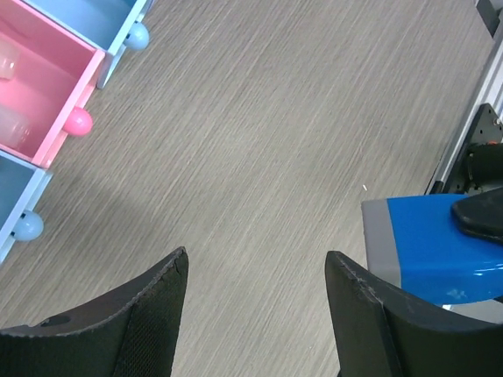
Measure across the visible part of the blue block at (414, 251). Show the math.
Real size ~ 4.2 cm
Edges: (367, 256), (498, 244)
Size in the image = sqrt((498 - 367)**2 + (256 - 244)**2) = 132 px
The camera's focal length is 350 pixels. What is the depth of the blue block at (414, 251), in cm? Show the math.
Depth = focal length * real size / size in the image = 350 * 4.2 / 132 = 11.1 cm
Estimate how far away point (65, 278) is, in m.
0.257
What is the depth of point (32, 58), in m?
0.236
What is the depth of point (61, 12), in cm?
24.6
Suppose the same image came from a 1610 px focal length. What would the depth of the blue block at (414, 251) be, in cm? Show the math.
Depth = focal length * real size / size in the image = 1610 * 4.2 / 132 = 51.2 cm
